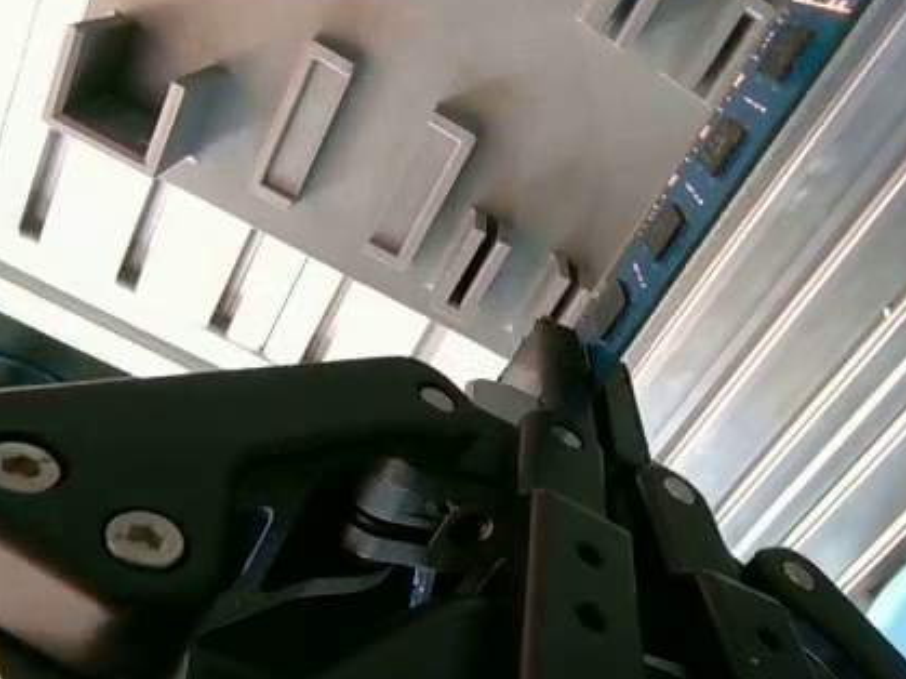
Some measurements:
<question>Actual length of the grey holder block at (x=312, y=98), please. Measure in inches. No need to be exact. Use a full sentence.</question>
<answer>The true length of the grey holder block at (x=312, y=98), not its pixel size, is 2 inches.</answer>
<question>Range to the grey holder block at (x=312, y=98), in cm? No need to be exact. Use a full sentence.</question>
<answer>The camera is separated from the grey holder block at (x=312, y=98) by 30 centimetres.</answer>
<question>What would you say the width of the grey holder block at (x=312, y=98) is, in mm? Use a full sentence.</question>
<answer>To fit around the grey holder block at (x=312, y=98), the fingers should spread 18 millimetres.</answer>
